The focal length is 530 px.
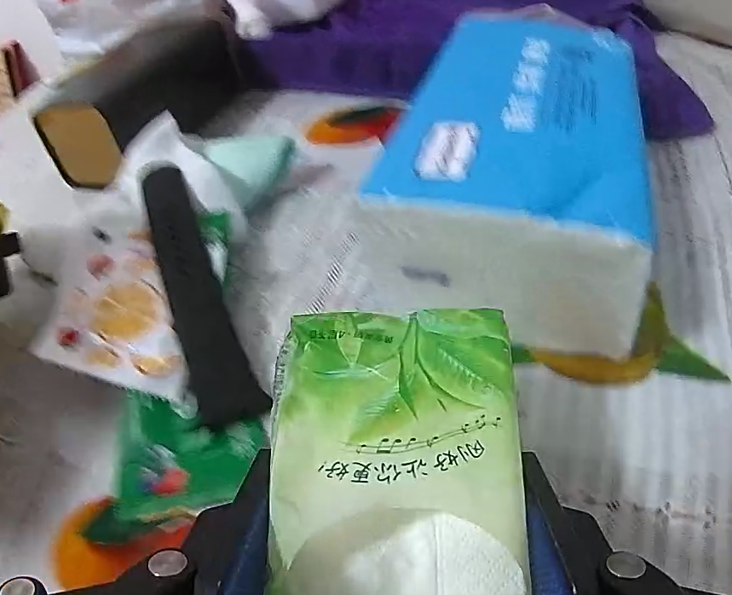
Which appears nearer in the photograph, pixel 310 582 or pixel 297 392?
pixel 310 582

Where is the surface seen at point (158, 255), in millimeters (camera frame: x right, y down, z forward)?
(-82, -17, 194)

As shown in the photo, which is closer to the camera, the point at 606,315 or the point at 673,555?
the point at 673,555

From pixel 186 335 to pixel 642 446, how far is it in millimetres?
154

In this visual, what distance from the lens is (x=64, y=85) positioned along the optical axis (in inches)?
10.72

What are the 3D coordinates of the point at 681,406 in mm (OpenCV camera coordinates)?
(101, 34, 145)

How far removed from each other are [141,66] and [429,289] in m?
0.217

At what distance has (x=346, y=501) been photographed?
0.306ft

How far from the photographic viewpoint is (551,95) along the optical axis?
0.167 metres

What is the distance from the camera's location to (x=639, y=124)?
157mm

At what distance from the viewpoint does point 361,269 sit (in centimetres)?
20.8

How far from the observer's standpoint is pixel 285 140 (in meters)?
0.244

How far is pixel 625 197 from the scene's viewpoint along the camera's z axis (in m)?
0.133

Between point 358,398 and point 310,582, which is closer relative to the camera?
point 310,582

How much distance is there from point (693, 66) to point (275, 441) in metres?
0.381

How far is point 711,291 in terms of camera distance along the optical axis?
0.565 ft

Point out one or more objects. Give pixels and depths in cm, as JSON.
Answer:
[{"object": "green tissue pack", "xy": [399, 475], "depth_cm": 9.5}, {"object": "black strap", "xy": [198, 304], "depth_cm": 18.1}, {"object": "blue tissue pack", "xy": [522, 159], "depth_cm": 14.6}]

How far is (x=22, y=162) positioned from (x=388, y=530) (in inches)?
16.70
